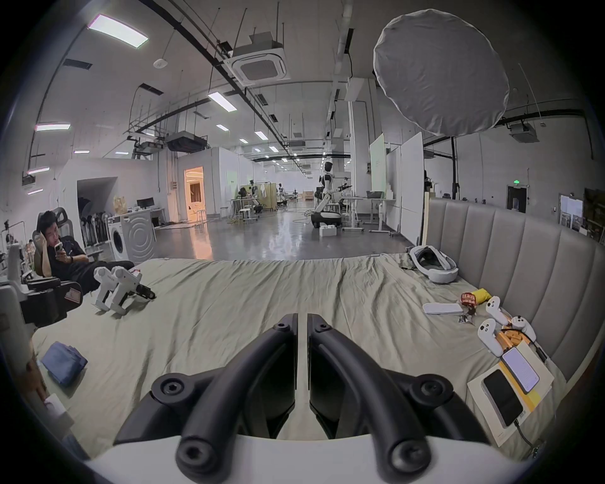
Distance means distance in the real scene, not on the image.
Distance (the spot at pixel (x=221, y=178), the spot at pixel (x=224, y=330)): 7.09 meters.
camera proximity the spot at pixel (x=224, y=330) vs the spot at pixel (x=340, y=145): The spot at pixel (x=224, y=330).
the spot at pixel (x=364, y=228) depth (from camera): 4.06 meters.
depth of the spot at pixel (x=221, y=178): 6.30 meters.
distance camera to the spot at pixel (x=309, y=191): 6.64 meters.
